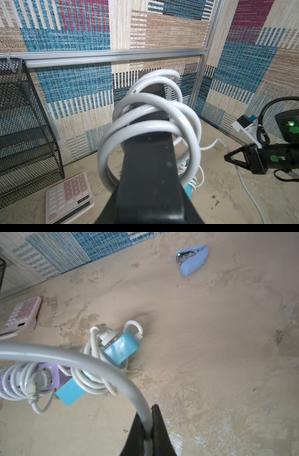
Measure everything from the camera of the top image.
At what distance from the camera does the surface at (89,161) appear? Answer: Approximately 50.8 cm.
Which lies at a shorter distance from the camera: the surface at (257,193) or the surface at (194,95)? Answer: The surface at (257,193), it seems.
What's the z-distance of the surface at (103,18) from the camera? Answer: Around 35.2 cm.
In this image, is the surface at (185,41) over 100 cm away from the camera? True or false? Answer: false
Judging from the image, how far is the surface at (185,41) from the surface at (89,161)? Answer: Close to 66.2 cm.
The surface at (6,164) and the surface at (257,193): distance? Answer: That's roughly 80.2 cm.
